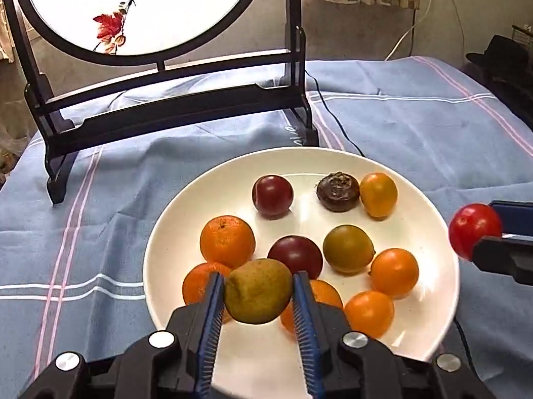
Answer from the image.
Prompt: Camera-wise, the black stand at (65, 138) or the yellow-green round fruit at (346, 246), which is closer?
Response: the yellow-green round fruit

